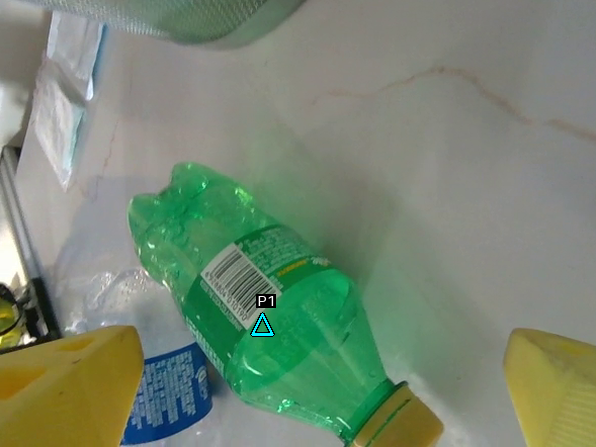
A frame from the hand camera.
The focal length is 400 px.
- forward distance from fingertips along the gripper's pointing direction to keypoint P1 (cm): 3.0
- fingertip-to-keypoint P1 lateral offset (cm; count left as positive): 2.0
